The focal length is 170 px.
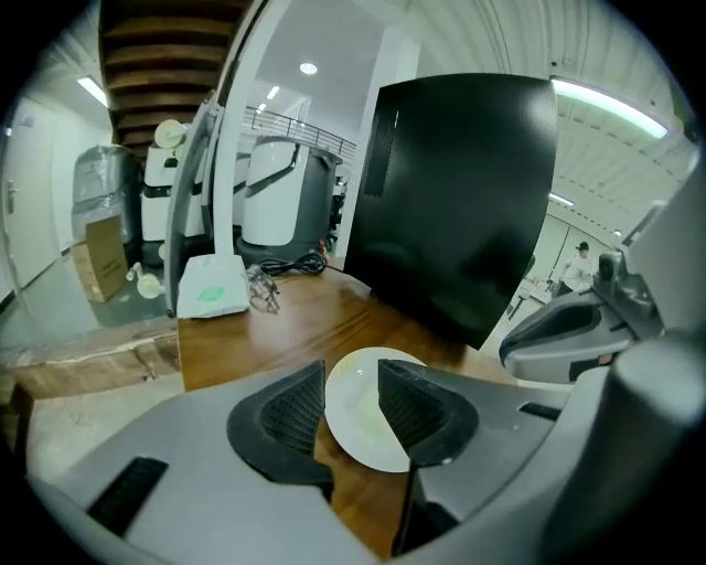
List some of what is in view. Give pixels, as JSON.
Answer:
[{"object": "plate", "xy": [356, 415]}, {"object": "fridge", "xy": [464, 199]}]

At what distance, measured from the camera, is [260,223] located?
1295 mm

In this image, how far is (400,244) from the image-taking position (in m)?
0.348

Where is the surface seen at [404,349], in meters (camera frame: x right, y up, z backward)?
(0.097, -0.125, -0.291)

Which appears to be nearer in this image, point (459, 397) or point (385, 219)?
point (459, 397)

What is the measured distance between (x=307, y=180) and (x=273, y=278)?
1.354 meters

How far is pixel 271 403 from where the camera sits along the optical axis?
2.03 inches

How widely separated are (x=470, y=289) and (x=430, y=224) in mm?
145

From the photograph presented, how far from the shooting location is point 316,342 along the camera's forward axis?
0.896 feet

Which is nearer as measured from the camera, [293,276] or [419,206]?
[419,206]

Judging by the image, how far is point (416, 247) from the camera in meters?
0.327

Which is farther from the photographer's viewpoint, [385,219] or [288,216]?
[288,216]

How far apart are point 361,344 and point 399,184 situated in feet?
1.070

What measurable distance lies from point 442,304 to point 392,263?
0.142 meters

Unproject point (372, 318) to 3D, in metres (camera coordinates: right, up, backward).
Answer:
(0.044, -0.080, -0.358)

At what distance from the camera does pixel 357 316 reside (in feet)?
1.175

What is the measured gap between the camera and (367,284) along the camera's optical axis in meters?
0.431

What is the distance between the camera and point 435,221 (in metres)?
0.290
